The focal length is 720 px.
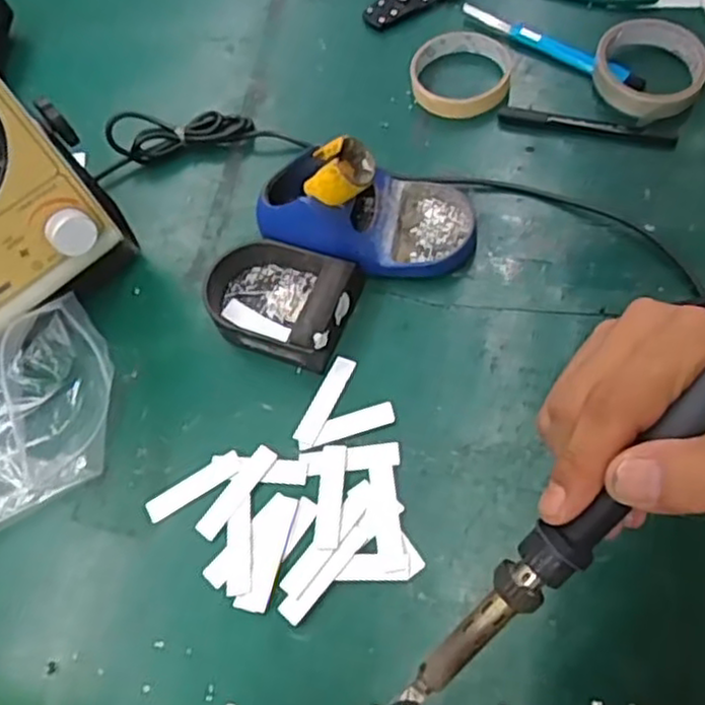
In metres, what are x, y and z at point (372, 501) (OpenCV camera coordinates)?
(0.013, 0.092, 0.451)

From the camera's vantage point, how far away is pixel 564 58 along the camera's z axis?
576 mm

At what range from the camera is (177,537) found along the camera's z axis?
1.525ft

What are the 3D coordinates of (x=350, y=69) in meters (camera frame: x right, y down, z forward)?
(-0.002, -0.246, 0.614)

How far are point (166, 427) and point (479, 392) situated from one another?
0.21m

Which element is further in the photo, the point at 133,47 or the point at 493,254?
the point at 133,47

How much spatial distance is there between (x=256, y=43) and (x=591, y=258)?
353 mm

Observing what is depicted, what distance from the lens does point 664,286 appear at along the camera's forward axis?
1.577 ft

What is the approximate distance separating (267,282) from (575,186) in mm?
241

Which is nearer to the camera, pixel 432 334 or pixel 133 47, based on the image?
pixel 432 334

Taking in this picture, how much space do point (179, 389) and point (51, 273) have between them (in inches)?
4.47

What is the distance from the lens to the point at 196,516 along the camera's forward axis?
467mm

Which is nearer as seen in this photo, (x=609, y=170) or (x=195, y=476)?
(x=195, y=476)

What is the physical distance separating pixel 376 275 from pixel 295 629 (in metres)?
0.24

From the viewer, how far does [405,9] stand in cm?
62.4

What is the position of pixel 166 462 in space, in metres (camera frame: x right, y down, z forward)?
(-0.122, 0.072, 0.489)

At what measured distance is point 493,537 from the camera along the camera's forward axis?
1.424 feet

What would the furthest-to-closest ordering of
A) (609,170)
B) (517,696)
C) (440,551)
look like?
(609,170) > (440,551) > (517,696)

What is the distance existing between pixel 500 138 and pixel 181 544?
38.0cm

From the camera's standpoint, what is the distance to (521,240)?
1.694 feet

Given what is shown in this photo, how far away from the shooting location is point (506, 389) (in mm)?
470

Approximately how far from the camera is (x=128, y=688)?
1.421ft

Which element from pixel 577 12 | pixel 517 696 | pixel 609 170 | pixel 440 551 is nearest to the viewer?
pixel 517 696
